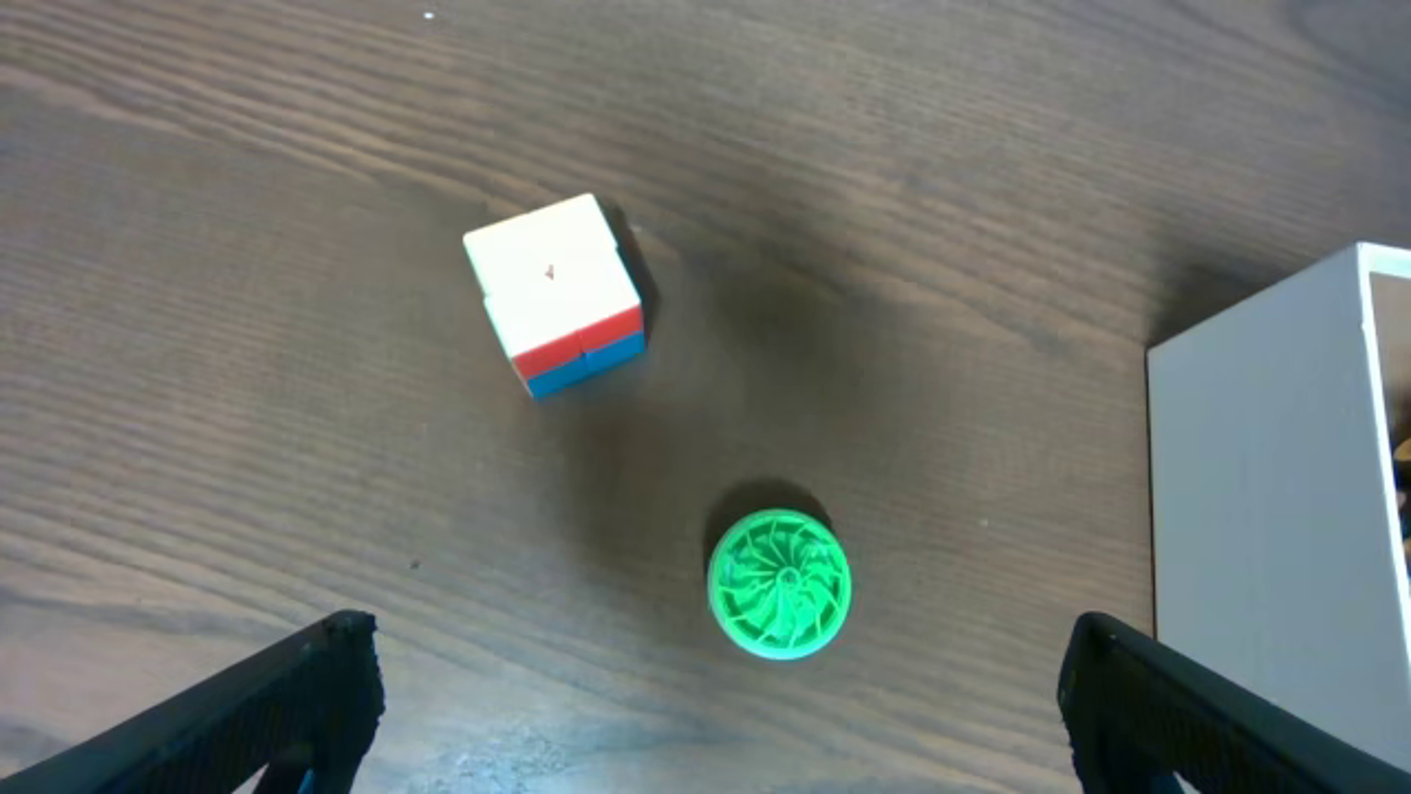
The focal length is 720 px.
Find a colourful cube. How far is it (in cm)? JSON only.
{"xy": [545, 261], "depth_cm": 24.9}
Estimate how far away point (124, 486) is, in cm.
26.2
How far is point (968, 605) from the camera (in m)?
0.283
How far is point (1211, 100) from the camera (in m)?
0.372
